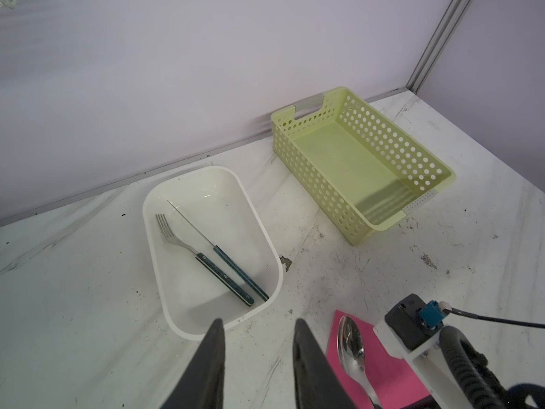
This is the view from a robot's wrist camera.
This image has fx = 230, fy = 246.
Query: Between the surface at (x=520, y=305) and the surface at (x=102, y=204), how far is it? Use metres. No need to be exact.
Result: 0.74 metres
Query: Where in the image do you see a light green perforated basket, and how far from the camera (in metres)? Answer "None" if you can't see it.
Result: (x=312, y=169), 0.42 metres
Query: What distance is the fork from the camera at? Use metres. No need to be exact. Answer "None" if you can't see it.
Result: 0.39 metres
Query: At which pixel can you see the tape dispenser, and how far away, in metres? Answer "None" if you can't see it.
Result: None
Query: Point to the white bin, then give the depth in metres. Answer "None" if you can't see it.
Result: (x=261, y=227), 0.35 metres
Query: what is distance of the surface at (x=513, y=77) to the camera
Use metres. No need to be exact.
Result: 0.54 metres
